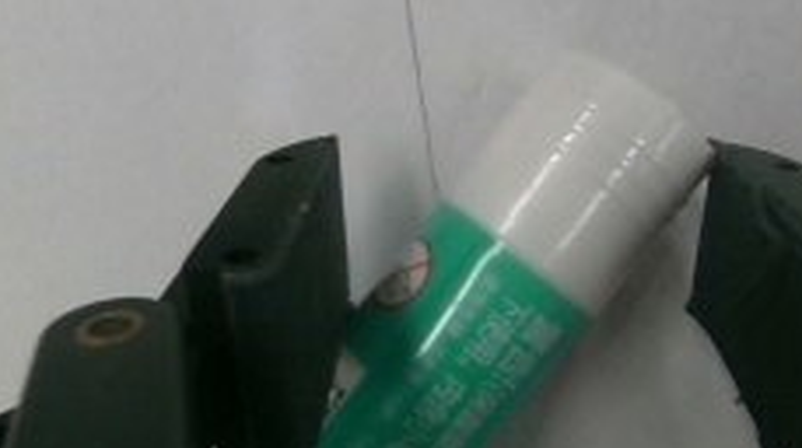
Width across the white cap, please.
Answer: approx. 0.9 inches
